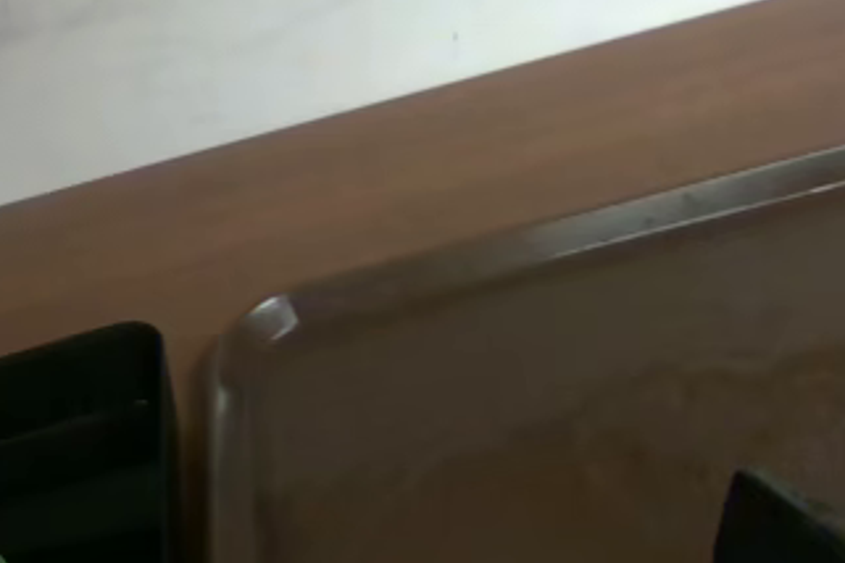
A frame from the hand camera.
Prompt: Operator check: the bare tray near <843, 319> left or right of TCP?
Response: The answer is right.

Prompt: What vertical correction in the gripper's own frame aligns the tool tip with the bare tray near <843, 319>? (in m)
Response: It's 0.108 meters down.

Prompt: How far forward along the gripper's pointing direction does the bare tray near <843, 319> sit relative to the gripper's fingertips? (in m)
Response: About 0.210 meters, forward only.

